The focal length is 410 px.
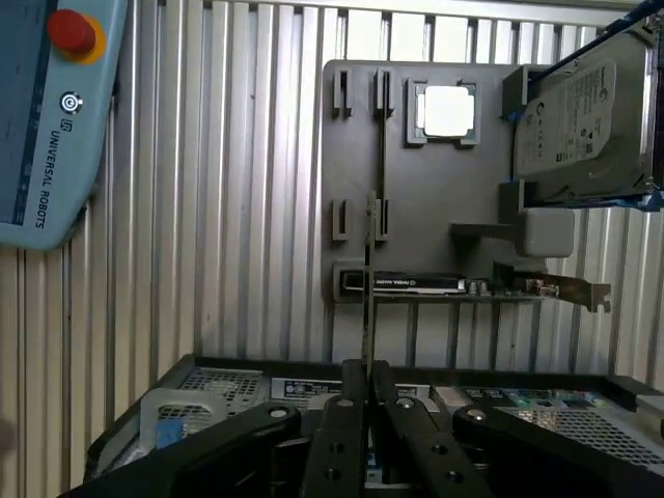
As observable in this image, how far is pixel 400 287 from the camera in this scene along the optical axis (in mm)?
298

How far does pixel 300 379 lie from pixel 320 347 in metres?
0.034

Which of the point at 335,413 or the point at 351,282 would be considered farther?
the point at 351,282

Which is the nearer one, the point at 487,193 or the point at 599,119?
the point at 599,119

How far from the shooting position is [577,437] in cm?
28.9

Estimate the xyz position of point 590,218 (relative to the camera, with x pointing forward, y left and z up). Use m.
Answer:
(0.385, -0.247, 0.034)

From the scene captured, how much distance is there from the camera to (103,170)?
0.362 metres

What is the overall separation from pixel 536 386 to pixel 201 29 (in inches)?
17.36

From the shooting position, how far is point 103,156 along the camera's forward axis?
36.2 centimetres

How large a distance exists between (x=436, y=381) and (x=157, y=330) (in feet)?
0.846

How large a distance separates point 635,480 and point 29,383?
0.450m

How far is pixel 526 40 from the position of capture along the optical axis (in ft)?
1.218

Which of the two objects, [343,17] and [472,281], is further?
[343,17]

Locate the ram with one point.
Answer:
(368,281)

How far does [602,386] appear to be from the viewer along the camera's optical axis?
0.369 meters

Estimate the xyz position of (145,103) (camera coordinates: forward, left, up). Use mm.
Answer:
(361, 165, 134)

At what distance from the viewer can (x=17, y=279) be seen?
1.196 ft

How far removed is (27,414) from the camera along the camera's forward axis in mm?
370

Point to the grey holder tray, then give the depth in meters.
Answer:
[415,208], 0.367 meters
